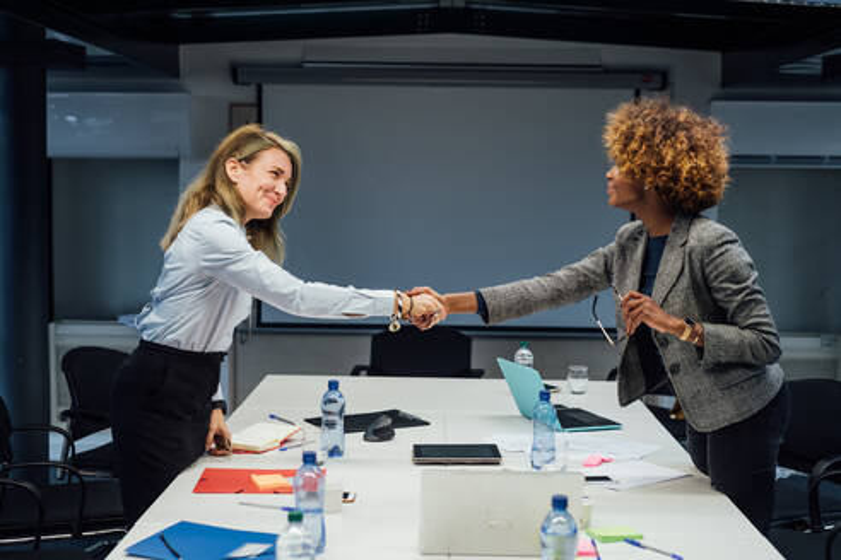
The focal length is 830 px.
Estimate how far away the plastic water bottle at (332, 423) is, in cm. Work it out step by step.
Opposite edges: (332, 378), (332, 458)
Real size ≈ 26.4 cm
Apparent size = 458 − 378 = 80 px
Depth = focal length × real size / apparent size = 830 × 26.4 / 80 = 273.9 cm
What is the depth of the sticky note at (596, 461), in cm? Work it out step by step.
Opposite edges: (582, 461), (613, 461)
Real size ≈ 9.7 cm
Apparent size = 613 − 582 = 31 px
Depth = focal length × real size / apparent size = 830 × 9.7 / 31 = 259.7 cm
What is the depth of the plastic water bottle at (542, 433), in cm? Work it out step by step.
Opposite edges: (546, 388), (541, 469)
Real size ≈ 25.7 cm
Apparent size = √((546 − 541)² + (469 − 388)²) = 81 px
Depth = focal length × real size / apparent size = 830 × 25.7 / 81 = 263.3 cm
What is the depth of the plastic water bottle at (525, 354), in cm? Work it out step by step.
Opposite edges: (524, 341), (524, 366)
Real size ≈ 12.2 cm
Apparent size = 366 − 341 = 25 px
Depth = focal length × real size / apparent size = 830 × 12.2 / 25 = 405.0 cm
